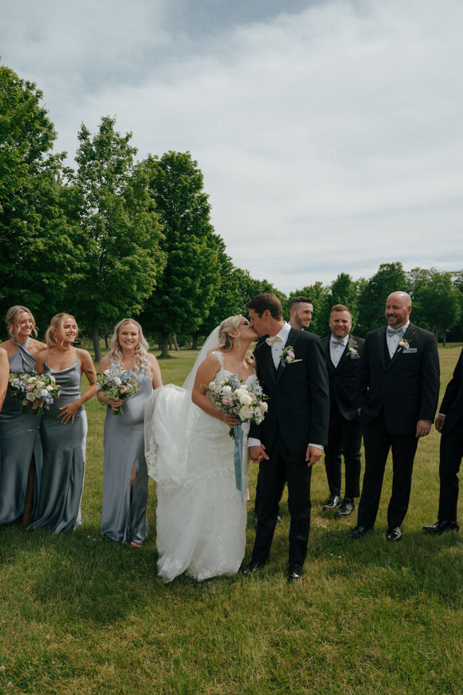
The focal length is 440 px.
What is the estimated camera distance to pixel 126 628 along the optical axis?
12.7 feet

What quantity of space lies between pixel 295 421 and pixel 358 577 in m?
1.76

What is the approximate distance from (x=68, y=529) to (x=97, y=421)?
6837 mm

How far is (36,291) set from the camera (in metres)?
26.6

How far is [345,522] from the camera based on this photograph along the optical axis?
6016 mm

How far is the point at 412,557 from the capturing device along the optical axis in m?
4.92

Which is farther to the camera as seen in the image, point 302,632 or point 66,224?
point 66,224

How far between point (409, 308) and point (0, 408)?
5.22m

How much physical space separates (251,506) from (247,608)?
2.65 metres

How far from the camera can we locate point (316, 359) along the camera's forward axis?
4.57m

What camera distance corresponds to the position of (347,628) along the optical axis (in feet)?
12.5

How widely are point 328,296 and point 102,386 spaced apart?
2007 inches

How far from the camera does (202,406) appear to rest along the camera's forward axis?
4738 mm

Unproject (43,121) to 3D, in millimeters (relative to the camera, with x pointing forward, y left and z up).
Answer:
(27234, 11733, 14033)

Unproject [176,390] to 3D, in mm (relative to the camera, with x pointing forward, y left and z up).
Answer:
(5727, 719, -564)

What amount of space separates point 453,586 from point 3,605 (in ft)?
14.4

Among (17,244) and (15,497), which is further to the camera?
(17,244)

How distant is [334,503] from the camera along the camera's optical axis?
6652 mm

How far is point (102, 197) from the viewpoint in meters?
31.0

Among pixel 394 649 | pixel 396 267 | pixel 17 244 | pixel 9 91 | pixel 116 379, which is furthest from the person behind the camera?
pixel 396 267

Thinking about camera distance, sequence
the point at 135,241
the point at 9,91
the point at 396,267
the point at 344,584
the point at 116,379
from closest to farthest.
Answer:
the point at 344,584 < the point at 116,379 < the point at 9,91 < the point at 135,241 < the point at 396,267

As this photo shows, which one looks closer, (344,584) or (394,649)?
(394,649)

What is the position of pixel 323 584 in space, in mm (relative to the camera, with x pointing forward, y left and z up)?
(4449, -938, -2403)
